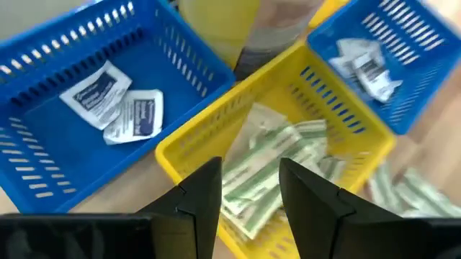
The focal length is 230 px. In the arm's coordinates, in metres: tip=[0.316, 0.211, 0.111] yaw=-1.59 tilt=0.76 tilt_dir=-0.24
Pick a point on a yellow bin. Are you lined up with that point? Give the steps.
Yellow bin: pixel (295, 85)
Going straight down, the gripper lands at: (226, 192)
Offset right in the picture ≈ 0.066 m
Offset up in the picture ≈ 0.101 m
Picture right, in the arm's axes = (cos(yaw), sin(yaw)) = (cos(-1.59), sin(-1.59)) = (-0.019, -1.000)
Picture up, in the arm's axes = (-sin(yaw), cos(yaw)) = (1.000, -0.019)
Move = offset right × picture right + offset up × picture up = 0.066 × (-0.019, -1.000) + 0.101 × (1.000, -0.019) = (0.100, -0.068) m
New position = tip + move = (0.316, 0.211) + (0.100, -0.068) = (0.416, 0.143) m
Length of the move = √(0.100² + (-0.068)²) = 0.121 m
Lined up (within 0.02 m)? 0.121 ≥ 0.02, so no
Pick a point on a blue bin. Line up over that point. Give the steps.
Blue bin: pixel (60, 162)
Going straight down, the gripper lands at: (226, 192)
Offset right in the picture ≈ -0.128 m
Offset up in the picture ≈ 0.023 m
Picture right, in the arm's axes = (cos(yaw), sin(yaw)) = (cos(-1.59), sin(-1.59)) = (-0.019, -1.000)
Picture up, in the arm's axes = (-sin(yaw), cos(yaw)) = (1.000, -0.019)
Move = offset right × picture right + offset up × picture up = -0.128 × (-0.019, -1.000) + 0.023 × (1.000, -0.019) = (0.025, 0.128) m
New position = tip + move = (0.316, 0.211) + (0.025, 0.128) = (0.341, 0.339) m
Length of the move = √(0.025² + 0.128²) = 0.130 m
Lined up already (within 0.02 m)? 0.130 ≥ 0.02, so no
